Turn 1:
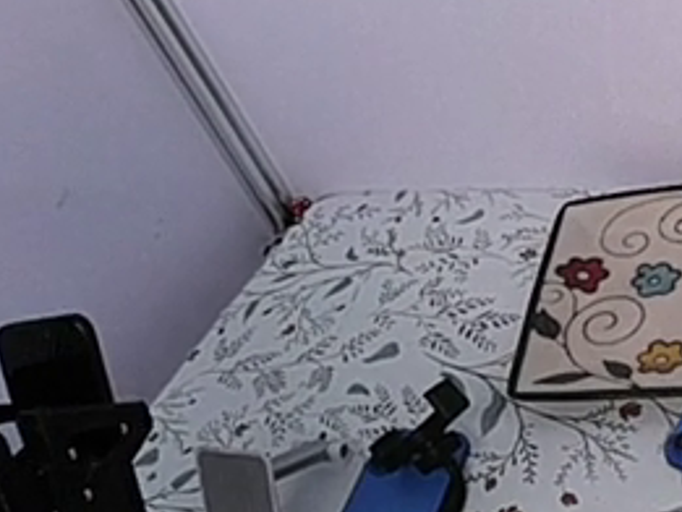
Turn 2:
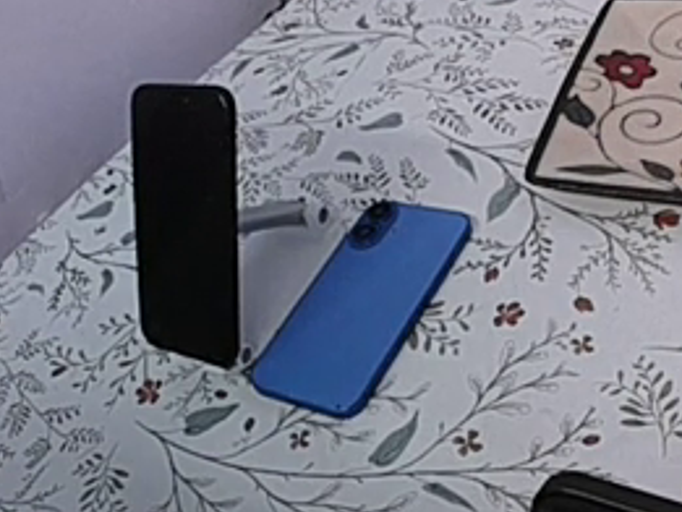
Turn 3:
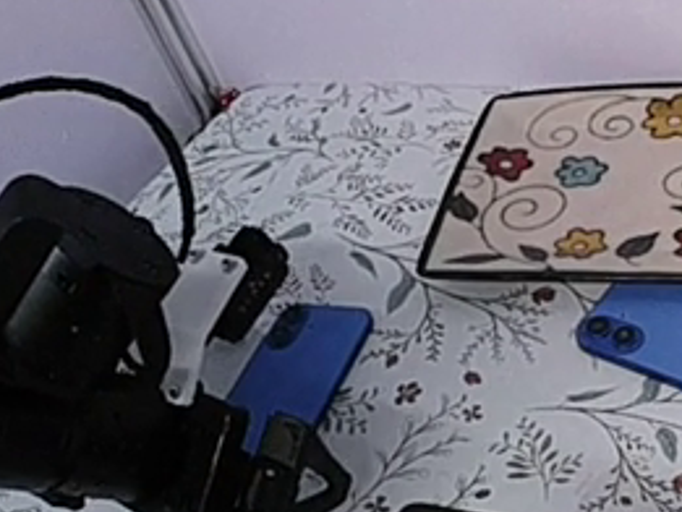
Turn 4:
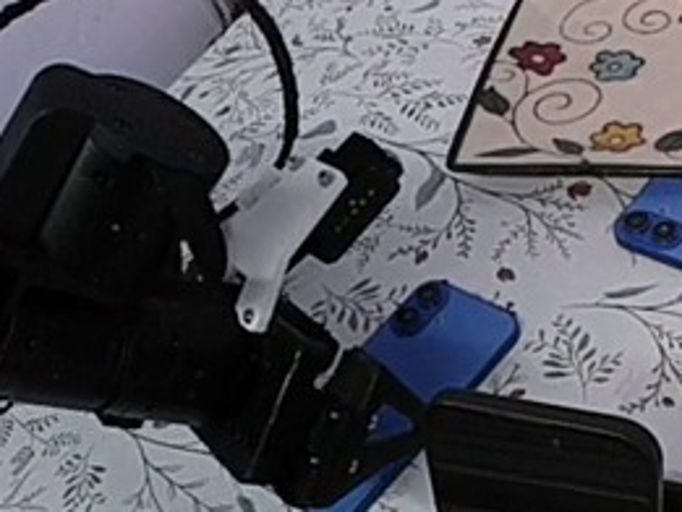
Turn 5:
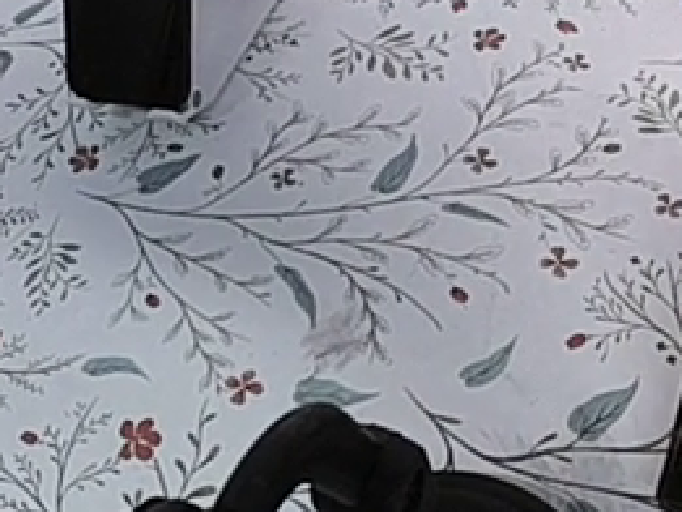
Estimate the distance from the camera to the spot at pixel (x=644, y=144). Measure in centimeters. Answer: 37.0
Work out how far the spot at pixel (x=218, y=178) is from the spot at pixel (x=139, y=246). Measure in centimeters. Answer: 4.8
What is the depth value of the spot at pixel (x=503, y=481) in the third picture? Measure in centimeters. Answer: 44.4
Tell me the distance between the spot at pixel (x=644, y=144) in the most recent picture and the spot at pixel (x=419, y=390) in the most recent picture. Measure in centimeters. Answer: 14.9
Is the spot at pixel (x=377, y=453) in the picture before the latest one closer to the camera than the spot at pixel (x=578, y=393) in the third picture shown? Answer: yes
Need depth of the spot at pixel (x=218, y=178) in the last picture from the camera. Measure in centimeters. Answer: 40.6
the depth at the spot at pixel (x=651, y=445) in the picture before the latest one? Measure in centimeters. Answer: 21.4
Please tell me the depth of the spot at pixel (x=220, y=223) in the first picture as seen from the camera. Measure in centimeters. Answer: 95.8
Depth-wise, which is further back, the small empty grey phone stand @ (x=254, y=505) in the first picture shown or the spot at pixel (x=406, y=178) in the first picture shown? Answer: spot at pixel (x=406, y=178) in the first picture shown
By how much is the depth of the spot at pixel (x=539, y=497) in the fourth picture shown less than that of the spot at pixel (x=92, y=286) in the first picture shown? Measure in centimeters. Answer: 60.2
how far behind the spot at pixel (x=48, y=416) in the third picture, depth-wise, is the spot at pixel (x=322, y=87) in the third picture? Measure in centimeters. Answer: 53.9
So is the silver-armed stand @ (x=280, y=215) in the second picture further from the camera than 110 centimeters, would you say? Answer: no
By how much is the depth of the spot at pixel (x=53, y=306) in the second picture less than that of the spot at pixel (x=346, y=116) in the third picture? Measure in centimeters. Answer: 20.7
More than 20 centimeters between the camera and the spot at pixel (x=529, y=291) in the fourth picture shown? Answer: yes
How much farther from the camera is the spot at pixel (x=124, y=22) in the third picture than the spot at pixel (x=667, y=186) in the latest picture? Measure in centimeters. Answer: 52.6
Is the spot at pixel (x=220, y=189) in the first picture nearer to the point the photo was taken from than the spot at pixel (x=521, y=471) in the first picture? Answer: no
